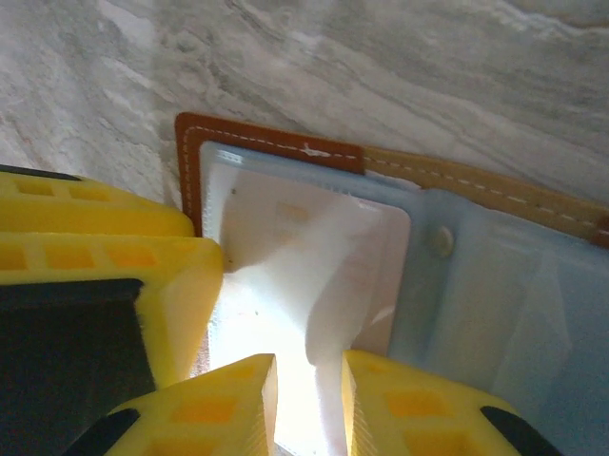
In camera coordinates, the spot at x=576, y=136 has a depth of 62mm.
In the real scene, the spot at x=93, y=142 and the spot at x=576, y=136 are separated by 144mm, point to point.
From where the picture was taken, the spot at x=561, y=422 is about 76mm away.
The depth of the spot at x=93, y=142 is 135mm.
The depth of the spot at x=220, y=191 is 104mm.
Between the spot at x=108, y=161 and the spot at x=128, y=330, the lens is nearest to the spot at x=128, y=330.
